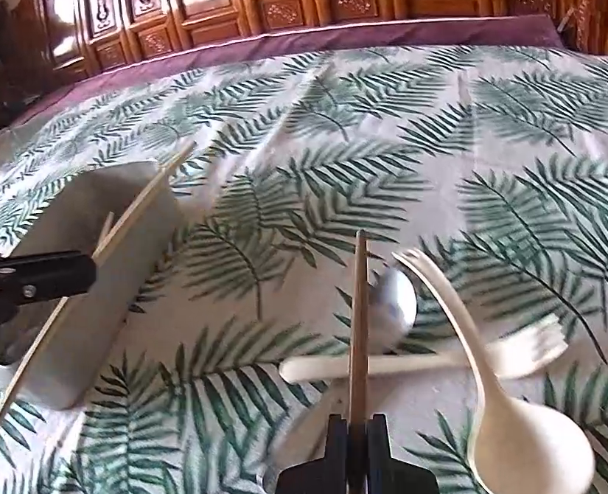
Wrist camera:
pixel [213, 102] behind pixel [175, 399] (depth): 32.4 cm
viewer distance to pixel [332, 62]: 59.3 cm
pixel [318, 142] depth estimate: 42.6 cm
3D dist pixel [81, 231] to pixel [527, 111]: 44.7 cm
